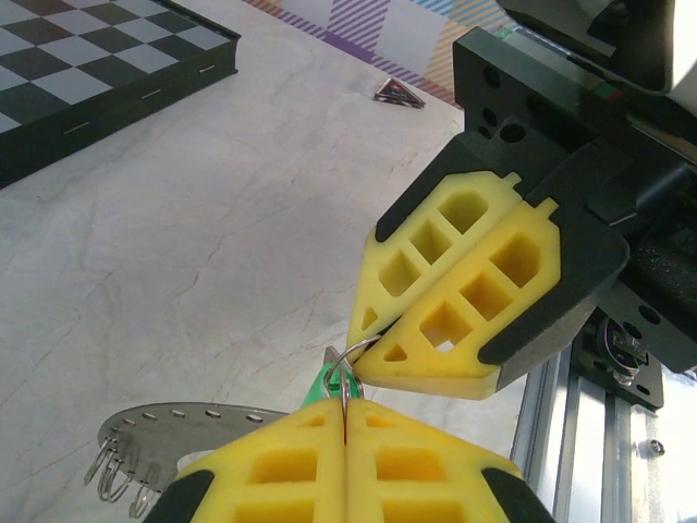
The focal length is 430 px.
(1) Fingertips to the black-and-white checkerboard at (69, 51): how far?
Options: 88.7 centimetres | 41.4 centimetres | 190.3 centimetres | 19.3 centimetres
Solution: 41.4 centimetres
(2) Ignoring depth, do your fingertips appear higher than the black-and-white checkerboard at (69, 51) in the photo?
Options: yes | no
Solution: no
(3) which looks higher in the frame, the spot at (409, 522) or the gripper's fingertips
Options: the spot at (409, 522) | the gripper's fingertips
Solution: the gripper's fingertips
